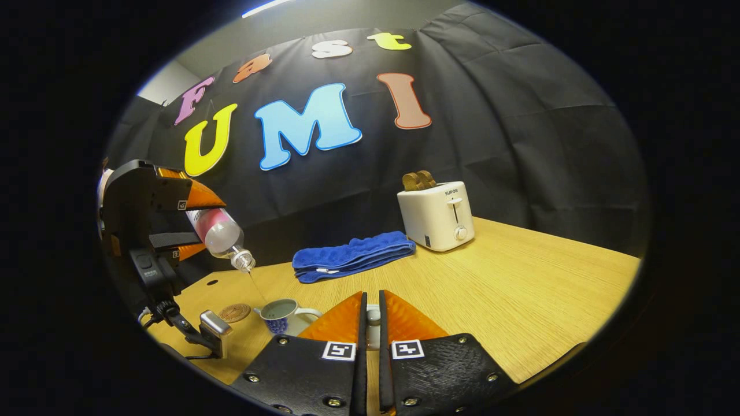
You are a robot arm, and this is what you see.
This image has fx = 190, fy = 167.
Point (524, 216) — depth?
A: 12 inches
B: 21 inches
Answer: B
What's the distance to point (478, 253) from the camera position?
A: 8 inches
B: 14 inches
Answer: B
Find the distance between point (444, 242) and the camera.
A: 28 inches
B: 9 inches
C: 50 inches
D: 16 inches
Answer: D
